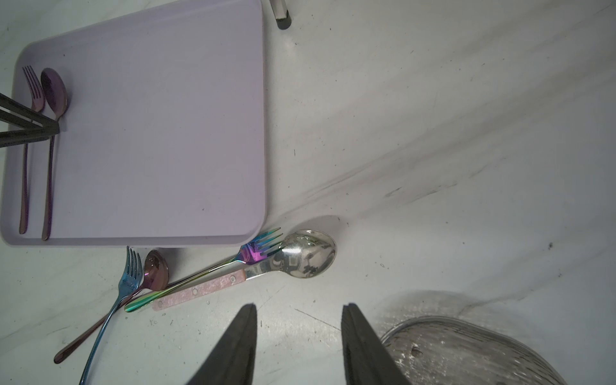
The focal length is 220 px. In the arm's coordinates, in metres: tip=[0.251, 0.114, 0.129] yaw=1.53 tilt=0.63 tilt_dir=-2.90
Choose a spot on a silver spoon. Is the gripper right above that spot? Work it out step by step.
Silver spoon: at (307, 253)
Spot straight below the gripper: (323, 272)
Error right in the picture ≈ -0.014 m
Error up in the picture ≈ 0.015 m
Picture right, in the arm's axes = (cos(yaw), sin(yaw)) = (cos(1.53), sin(1.53)) = (0.041, 0.999)
Picture up, in the arm's axes = (-sin(yaw), cos(yaw)) = (-0.999, 0.041)
Move = error right · picture right + error up · picture up = -0.014 · (0.041, 0.999) + 0.015 · (-0.999, 0.041) = (-0.016, -0.013) m
Goal = tip + move = (0.251, 0.114) + (-0.016, -0.013) = (0.235, 0.101) m
Length of the move = √((-0.016)² + (-0.013)²) = 0.021 m
Lined up (within 0.02 m)? 0.021 ≥ 0.02, so no
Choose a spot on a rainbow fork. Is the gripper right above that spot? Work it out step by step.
Rainbow fork: at (253, 250)
Spot straight below the gripper: (323, 272)
Error right in the picture ≈ -0.073 m
Error up in the picture ≈ 0.013 m
Picture right, in the arm's axes = (cos(yaw), sin(yaw)) = (cos(1.53), sin(1.53)) = (0.041, 0.999)
Picture up, in the arm's axes = (-sin(yaw), cos(yaw)) = (-0.999, 0.041)
Move = error right · picture right + error up · picture up = -0.073 · (0.041, 0.999) + 0.013 · (-0.999, 0.041) = (-0.016, -0.072) m
Goal = tip + move = (0.251, 0.114) + (-0.016, -0.072) = (0.235, 0.042) m
Length of the move = √((-0.016)² + (-0.072)²) = 0.074 m
Lined up (within 0.02 m)? 0.074 ≥ 0.02, so no
